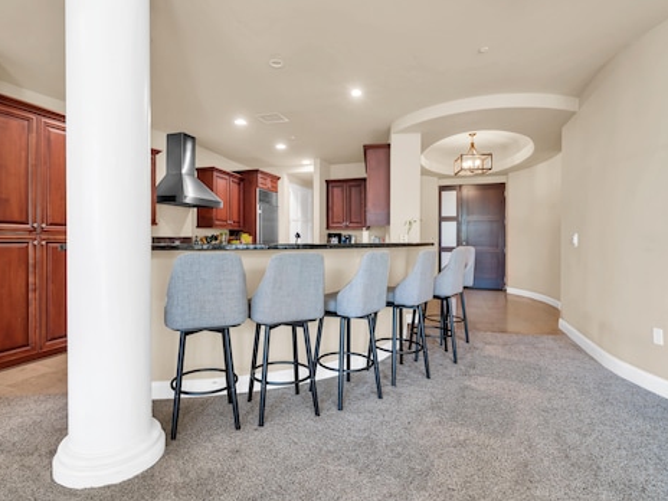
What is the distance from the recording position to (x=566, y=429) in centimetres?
223

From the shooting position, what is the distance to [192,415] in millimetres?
2272

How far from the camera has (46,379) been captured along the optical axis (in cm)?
290

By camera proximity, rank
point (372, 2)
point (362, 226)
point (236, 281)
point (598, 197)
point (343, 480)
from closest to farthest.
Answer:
point (343, 480) → point (236, 281) → point (372, 2) → point (598, 197) → point (362, 226)

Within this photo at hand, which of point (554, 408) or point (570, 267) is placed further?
point (570, 267)

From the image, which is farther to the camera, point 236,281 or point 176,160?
point 176,160

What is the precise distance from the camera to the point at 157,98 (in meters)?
3.97

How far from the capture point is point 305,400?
252cm

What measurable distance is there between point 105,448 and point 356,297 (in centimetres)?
149

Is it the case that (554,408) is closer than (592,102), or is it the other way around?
(554,408)

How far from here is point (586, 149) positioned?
12.9 feet

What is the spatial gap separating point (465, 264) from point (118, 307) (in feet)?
10.3

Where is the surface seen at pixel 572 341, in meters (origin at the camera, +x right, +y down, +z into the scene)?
(2.48, 0.95, 4.16)

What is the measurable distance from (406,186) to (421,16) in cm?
255

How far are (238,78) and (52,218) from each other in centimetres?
216

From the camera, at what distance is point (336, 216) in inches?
273

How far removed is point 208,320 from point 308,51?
2.35 meters

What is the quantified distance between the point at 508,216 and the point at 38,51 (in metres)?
7.76

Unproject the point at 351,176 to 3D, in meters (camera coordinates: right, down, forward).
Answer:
(0.33, -1.42, 7.34)

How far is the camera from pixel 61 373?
3.03 m

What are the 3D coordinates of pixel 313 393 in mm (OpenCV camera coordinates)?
(-127, 833, 2246)

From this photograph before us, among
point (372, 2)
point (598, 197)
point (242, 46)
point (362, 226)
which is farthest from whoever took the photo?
point (362, 226)

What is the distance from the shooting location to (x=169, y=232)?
5.21m
